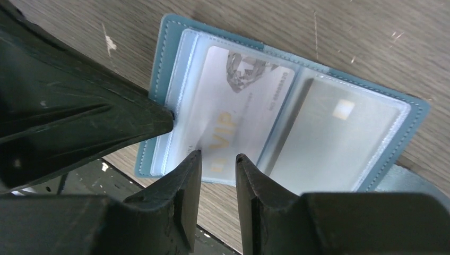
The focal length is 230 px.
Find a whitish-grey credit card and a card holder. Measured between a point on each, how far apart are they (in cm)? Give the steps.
Whitish-grey credit card: at (244, 84), depth ≈ 13.2 cm
Card holder: at (322, 126), depth ≈ 14.0 cm
Offset in the image plane ≈ 5.4 cm
Depth offset = 14.0 - 13.2 = 0.8 cm
Distance = √(offset in the image plane² + depth offset²) = √(5.4² + 0.8²) = 5.5 cm
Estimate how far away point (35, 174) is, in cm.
10.2
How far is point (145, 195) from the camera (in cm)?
7.9
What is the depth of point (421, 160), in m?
0.139
